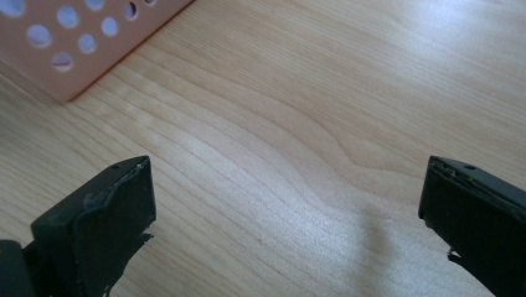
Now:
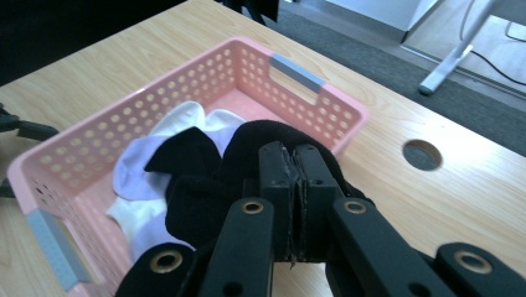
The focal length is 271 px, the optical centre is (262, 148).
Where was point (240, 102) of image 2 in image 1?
out of view
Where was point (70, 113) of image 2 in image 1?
out of view
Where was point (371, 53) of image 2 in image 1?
out of view
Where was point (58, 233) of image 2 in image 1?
out of view
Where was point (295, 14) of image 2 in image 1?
out of view
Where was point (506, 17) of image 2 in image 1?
out of view
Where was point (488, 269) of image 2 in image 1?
on the gripper
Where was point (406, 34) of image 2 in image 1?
out of view
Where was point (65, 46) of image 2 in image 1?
out of view
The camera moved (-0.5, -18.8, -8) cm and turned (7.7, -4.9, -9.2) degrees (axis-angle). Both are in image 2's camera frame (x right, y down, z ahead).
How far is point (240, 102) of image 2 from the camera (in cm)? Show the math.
In image 1: out of view, so can't triangulate
Estimated depth: about 40.0 cm
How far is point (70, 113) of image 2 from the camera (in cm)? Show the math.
In image 1: out of view, so can't triangulate
Estimated depth: about 39.3 cm
